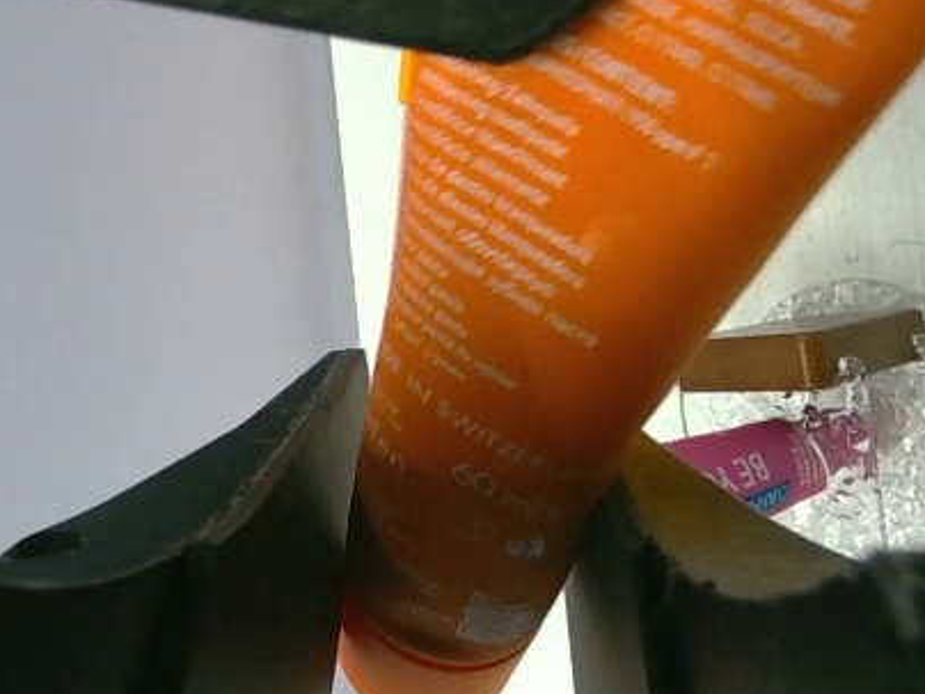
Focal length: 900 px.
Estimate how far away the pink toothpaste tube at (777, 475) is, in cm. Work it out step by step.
Actual size ≈ 3.0 cm
Endpoints: (763, 420), (786, 508)
Size in pixels = √((786 − 763)² + (508 − 420)²) = 91 px
Distance = focal length × actual size / size in pixels = 900 × 3.0 / 91 = 29.7 cm
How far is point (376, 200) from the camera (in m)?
0.624
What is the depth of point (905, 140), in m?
0.338
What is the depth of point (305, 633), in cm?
9.8
